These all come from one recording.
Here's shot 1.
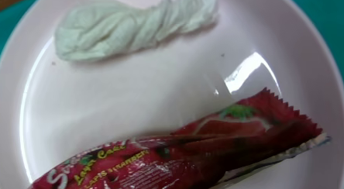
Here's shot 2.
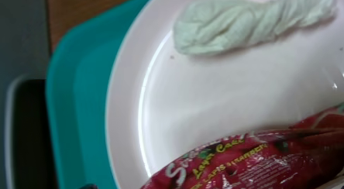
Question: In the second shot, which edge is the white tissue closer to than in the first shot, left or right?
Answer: right

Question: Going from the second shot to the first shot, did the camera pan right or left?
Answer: right

